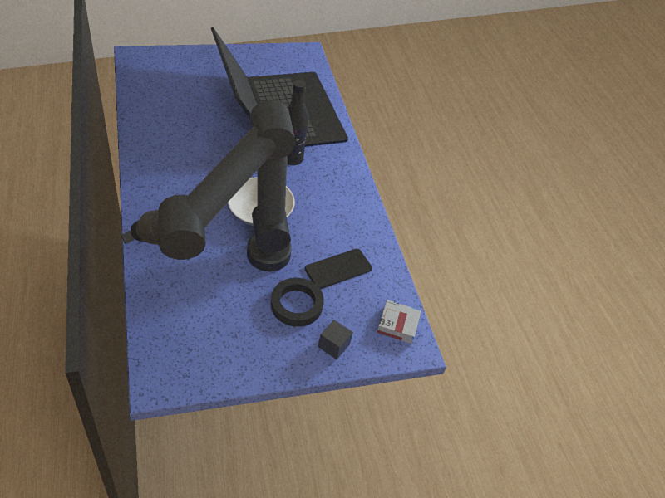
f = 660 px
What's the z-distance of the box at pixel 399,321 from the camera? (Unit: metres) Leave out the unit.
1.39
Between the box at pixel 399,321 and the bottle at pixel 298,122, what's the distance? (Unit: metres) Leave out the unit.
0.55
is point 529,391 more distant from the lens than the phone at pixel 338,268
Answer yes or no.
Yes
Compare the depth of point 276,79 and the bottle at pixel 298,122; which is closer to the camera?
bottle at pixel 298,122
